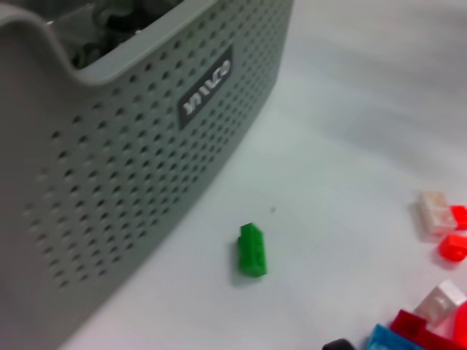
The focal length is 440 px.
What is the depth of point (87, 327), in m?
0.256
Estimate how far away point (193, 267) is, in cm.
28.6
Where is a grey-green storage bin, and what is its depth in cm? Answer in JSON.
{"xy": [114, 144], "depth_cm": 18.8}
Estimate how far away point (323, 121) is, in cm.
38.6
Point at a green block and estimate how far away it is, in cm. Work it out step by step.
Pixel: (252, 253)
Edges: (251, 223), (253, 276)
Apparent span = sqrt((253 - 251)^2 + (276 - 223)^2) = 53 px
True span: about 3.4 cm
Distance = focal length * true span / apparent span = 440 * 3.4 / 53 = 28.2 cm
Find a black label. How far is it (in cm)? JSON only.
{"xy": [209, 83], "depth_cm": 24.3}
